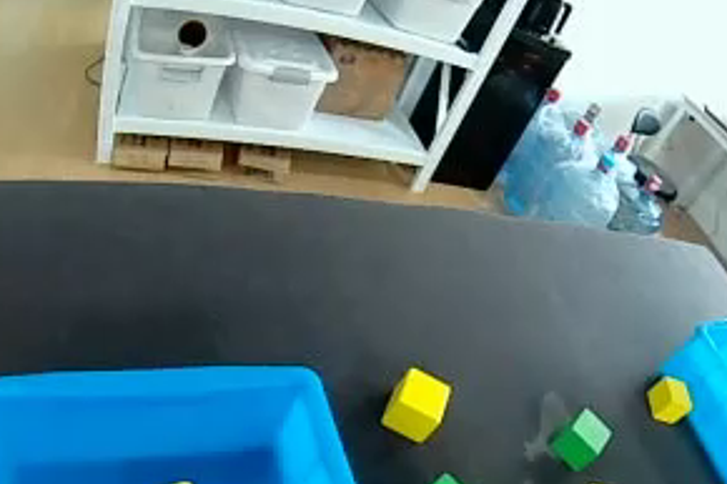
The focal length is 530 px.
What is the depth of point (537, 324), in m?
0.468
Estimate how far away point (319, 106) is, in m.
1.661
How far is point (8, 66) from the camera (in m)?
1.496
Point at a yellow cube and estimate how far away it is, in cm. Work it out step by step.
Position in the image: (417, 410)
Opposite edges: (402, 435), (432, 377)
Apparent size = sqrt((432 - 402)^2 + (435 - 377)^2) = 65 px
Physical size: about 4.2 cm
Distance = focal length * physical size / apparent size = 530 * 4.2 / 65 = 34.2 cm
